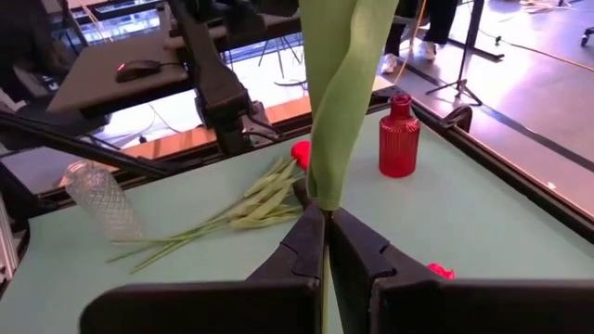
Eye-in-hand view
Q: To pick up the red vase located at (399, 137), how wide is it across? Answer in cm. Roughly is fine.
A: 6
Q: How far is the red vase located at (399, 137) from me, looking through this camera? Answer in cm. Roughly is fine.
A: 44
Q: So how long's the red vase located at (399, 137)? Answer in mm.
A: 133
